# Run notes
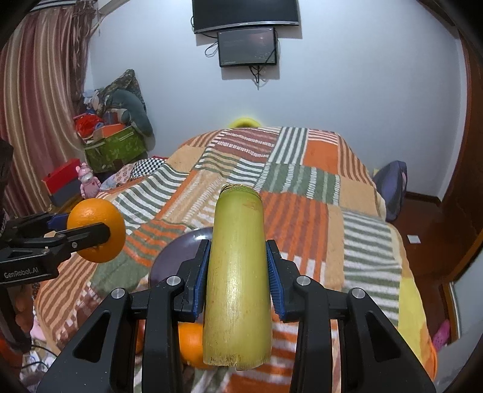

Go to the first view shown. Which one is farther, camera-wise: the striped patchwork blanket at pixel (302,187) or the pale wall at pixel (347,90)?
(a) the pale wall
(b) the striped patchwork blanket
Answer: a
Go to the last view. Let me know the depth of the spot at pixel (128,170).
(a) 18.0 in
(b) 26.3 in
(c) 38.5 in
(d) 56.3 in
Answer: c
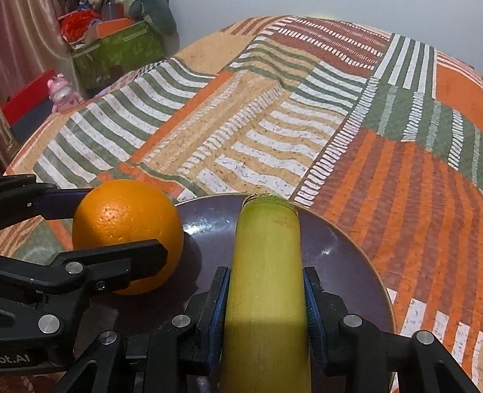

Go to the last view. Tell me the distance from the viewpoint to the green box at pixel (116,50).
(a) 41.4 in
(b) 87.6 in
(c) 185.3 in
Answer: a
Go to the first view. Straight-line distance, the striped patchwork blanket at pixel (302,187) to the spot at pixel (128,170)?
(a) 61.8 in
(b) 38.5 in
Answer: b
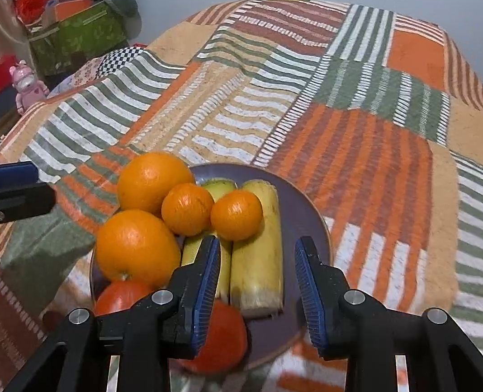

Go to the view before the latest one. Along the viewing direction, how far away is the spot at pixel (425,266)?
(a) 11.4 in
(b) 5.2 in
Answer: b
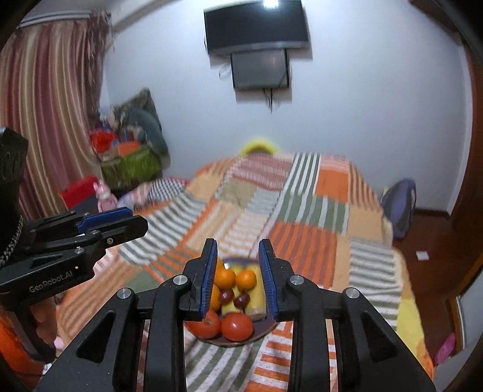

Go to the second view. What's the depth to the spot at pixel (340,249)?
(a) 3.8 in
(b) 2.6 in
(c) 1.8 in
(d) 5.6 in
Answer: d
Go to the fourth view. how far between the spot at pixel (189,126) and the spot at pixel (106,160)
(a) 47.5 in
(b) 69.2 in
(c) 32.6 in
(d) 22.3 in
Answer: c
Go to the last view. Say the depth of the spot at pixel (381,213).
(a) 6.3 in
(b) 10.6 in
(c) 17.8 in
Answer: c
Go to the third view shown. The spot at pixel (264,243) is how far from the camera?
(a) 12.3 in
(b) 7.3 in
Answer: b
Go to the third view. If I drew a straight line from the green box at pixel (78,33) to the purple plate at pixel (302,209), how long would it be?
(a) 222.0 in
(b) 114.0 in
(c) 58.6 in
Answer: c
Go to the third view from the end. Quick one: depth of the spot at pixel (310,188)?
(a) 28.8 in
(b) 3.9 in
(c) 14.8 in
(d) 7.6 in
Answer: d
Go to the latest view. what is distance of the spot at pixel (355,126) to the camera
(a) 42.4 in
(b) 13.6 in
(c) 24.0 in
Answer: a
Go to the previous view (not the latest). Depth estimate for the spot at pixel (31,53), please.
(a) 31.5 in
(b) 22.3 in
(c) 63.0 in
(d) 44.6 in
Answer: d
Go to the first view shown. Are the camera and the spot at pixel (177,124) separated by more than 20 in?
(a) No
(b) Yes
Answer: b
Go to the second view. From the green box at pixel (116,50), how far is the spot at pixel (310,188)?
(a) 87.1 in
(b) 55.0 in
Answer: b
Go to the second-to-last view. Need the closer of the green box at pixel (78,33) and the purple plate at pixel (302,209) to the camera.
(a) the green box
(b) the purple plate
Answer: b
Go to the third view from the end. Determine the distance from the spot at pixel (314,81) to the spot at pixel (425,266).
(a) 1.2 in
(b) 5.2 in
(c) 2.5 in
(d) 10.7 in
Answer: d
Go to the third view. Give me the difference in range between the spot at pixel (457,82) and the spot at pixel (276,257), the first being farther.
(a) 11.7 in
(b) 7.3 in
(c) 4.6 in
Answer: b
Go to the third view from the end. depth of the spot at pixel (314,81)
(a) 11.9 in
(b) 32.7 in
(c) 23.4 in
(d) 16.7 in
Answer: a
